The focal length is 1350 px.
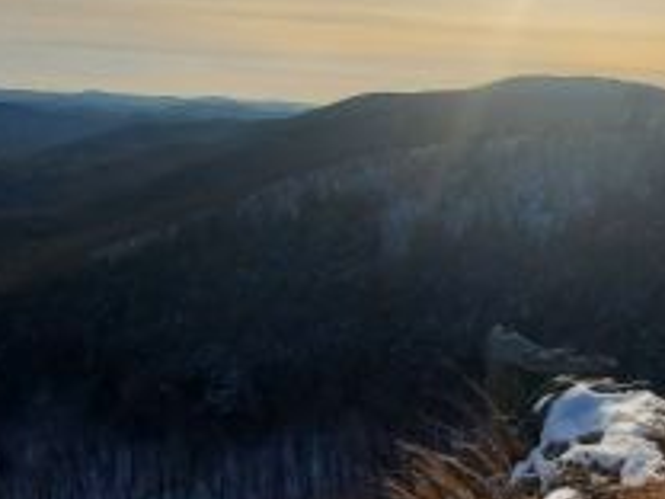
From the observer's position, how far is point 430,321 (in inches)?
2953

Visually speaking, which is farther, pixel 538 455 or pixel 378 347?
pixel 378 347

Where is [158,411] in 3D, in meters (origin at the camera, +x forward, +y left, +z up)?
(71.79, 8.78, -8.31)

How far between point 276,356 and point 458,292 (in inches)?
429

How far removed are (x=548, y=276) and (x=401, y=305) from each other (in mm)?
8568

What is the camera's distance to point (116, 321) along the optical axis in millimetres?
78844

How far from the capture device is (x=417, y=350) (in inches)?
2870

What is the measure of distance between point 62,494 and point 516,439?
58.2m

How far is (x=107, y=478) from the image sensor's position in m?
68.8

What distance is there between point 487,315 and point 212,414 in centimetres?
1583

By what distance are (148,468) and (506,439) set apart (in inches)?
2273

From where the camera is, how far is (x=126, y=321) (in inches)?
3096

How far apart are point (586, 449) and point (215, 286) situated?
71.2m

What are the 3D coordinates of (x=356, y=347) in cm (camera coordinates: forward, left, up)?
(7418, -144, -531)

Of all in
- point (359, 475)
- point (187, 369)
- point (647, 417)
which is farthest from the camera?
point (187, 369)

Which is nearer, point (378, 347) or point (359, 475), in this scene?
point (359, 475)

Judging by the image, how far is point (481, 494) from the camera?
37.5 feet

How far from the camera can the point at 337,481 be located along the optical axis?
6492cm

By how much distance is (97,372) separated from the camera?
75.1 meters

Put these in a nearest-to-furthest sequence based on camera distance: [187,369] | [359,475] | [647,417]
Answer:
1. [647,417]
2. [359,475]
3. [187,369]

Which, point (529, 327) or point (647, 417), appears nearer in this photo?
point (647, 417)

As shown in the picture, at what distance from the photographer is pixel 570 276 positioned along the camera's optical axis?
7600 centimetres

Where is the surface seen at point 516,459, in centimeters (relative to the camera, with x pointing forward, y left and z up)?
(1232, -170, -193)
